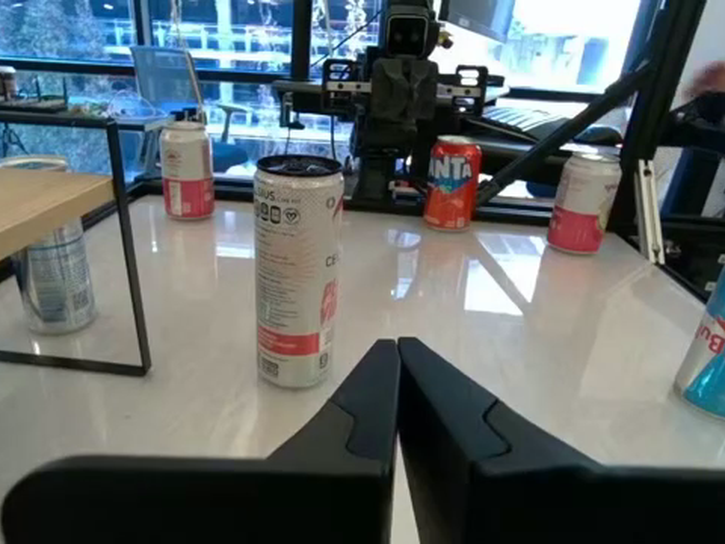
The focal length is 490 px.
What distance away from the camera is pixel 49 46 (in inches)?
120.60

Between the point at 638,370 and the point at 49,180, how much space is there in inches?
18.36

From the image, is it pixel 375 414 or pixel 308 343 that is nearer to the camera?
pixel 375 414

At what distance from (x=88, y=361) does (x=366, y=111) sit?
1.319ft

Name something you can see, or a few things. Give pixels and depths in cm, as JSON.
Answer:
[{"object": "tall white can", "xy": [298, 272], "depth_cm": 30.6}, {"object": "silver can", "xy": [52, 284], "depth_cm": 37.0}]

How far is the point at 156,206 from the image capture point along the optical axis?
2.337 ft

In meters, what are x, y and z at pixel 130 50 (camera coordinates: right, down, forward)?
(-1.442, -1.376, 2.955)

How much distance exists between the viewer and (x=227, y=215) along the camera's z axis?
27.59 inches

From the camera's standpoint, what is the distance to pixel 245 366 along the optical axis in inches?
15.11

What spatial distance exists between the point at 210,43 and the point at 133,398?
3.398 m

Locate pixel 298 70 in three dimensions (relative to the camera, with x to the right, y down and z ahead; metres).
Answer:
(-0.156, -0.485, 1.172)

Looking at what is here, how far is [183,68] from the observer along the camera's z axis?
3034 millimetres

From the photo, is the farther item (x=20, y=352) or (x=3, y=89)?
(x=3, y=89)

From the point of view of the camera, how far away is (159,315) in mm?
439

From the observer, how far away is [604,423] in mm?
361

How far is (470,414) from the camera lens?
0.070 metres

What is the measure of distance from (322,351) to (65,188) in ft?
0.632
